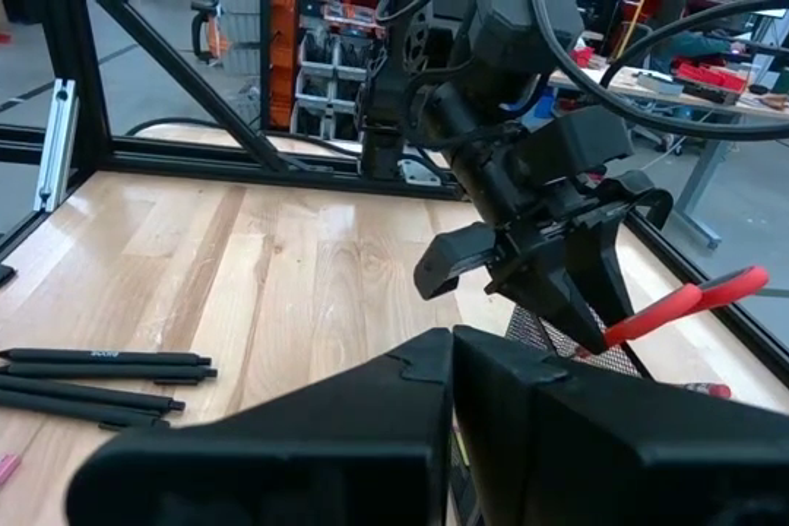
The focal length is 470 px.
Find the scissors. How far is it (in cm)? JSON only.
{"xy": [696, 298], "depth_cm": 23.5}
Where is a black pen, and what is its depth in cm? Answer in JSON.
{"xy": [46, 387], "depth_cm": 31.4}
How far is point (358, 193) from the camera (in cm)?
64.7
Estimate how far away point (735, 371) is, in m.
0.46
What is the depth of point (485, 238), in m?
0.28
